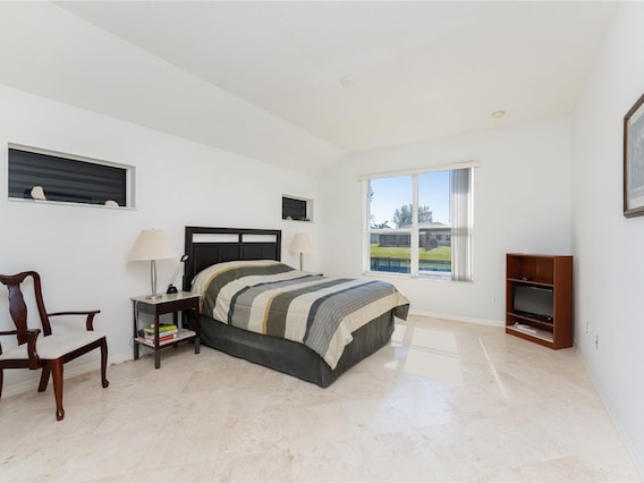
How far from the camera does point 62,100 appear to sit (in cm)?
262

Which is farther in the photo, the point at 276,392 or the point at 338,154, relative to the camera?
the point at 338,154

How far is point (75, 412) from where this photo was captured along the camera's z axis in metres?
2.12

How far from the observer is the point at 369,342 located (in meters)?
2.94

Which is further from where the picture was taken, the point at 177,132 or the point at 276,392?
the point at 177,132

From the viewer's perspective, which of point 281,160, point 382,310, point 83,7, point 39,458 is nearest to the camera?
point 39,458

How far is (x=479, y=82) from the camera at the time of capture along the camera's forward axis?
109 inches

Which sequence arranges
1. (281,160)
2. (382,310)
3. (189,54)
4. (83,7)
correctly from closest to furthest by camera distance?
1. (83,7)
2. (189,54)
3. (382,310)
4. (281,160)

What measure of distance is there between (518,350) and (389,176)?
3.02 m

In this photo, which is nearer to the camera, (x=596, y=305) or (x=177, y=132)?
(x=596, y=305)

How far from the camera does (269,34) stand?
2.22 meters

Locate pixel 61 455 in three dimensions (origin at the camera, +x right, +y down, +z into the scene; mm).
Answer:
(-1421, 1172, 1705)

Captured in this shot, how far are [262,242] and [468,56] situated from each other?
341cm

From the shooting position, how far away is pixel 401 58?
2.44 metres

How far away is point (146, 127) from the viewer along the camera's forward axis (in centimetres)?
320

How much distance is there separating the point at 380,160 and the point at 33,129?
4117 millimetres

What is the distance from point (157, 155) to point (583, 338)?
15.5 ft

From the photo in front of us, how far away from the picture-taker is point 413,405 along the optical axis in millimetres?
2082

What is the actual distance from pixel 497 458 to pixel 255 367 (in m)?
1.99

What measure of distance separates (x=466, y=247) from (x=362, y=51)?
2.99 metres

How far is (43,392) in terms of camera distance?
2.41 meters

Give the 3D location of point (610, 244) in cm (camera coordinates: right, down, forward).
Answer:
(199, 2, 194)

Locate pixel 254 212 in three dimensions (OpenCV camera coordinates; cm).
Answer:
(-99, -43, 445)
